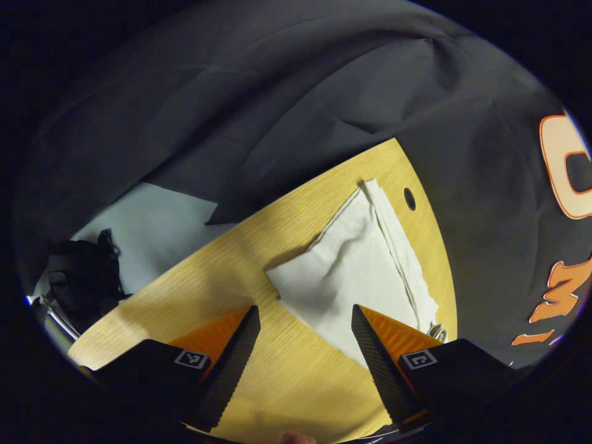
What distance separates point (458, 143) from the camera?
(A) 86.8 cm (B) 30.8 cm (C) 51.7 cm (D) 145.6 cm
(B) 30.8 cm
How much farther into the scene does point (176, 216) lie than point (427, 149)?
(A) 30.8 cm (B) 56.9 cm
(A) 30.8 cm
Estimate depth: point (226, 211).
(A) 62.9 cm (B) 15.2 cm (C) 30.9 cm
(A) 62.9 cm
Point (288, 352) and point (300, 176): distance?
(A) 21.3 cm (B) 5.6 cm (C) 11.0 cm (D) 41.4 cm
(D) 41.4 cm
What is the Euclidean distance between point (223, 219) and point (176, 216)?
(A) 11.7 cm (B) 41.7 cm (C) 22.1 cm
(C) 22.1 cm
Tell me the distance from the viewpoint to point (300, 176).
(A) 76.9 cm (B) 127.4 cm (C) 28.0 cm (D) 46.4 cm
(D) 46.4 cm
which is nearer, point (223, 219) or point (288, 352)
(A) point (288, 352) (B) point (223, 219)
(A) point (288, 352)
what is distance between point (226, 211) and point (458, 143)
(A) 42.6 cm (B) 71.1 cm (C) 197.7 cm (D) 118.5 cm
(B) 71.1 cm
